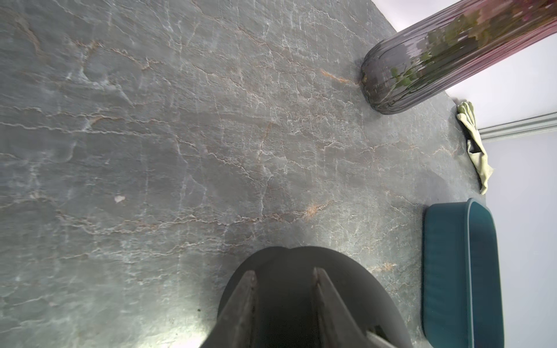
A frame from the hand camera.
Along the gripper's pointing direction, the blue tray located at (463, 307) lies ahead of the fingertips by 4.0 inches.
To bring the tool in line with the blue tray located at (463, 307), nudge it right.
